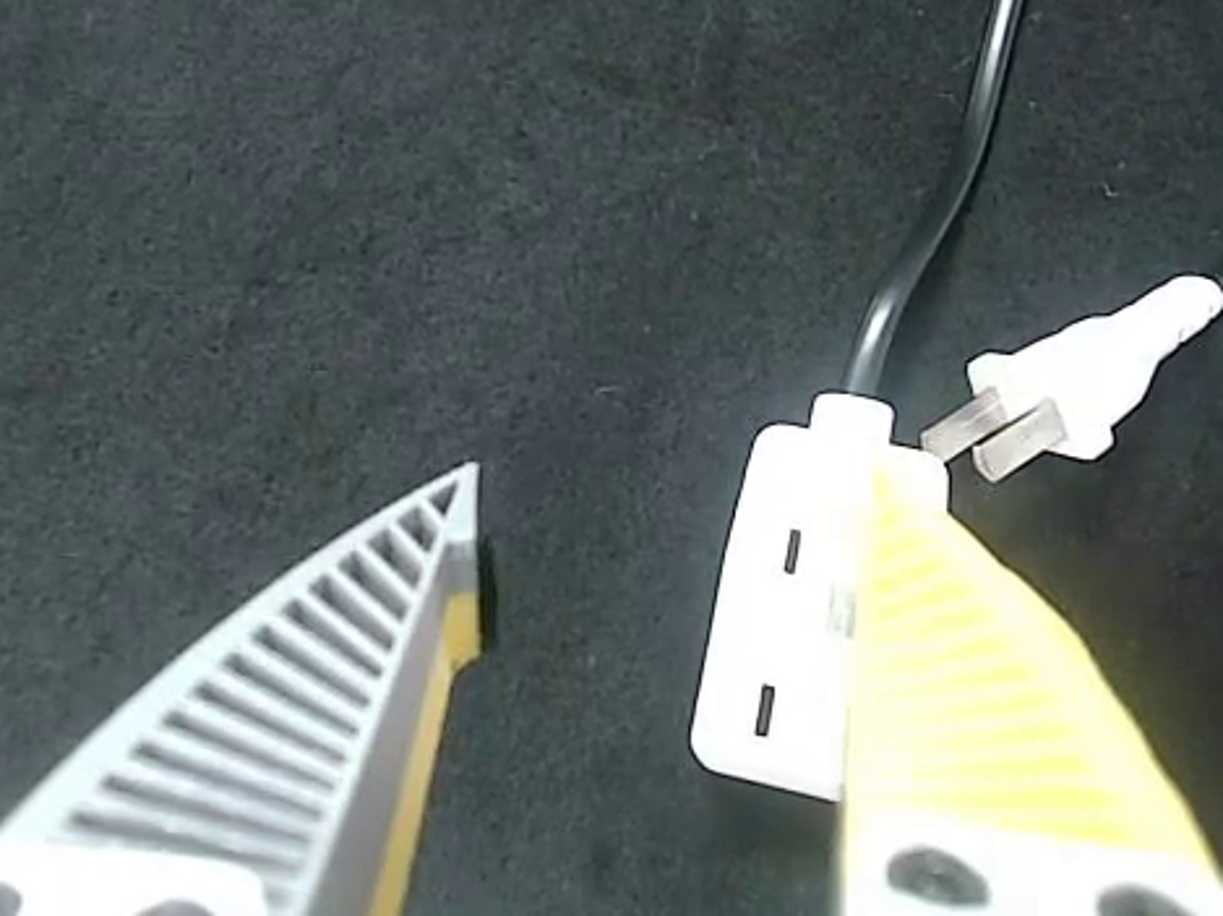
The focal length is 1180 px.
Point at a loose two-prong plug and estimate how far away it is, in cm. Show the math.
Position in the image: (1075, 384)
Opposite edges: (1058, 332), (1105, 451)
Size in pixels = sqrt((1105 - 1058)^2 + (451 - 332)^2) = 128 px
True size ≈ 2.0 cm
Depth = focal length * true size / size in pixels = 1180 * 2.0 / 128 = 18.4 cm
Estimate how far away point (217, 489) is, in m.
0.19
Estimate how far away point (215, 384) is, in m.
0.19
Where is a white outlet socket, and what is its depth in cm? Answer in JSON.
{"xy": [788, 596], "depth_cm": 16.0}
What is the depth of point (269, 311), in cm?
19.7
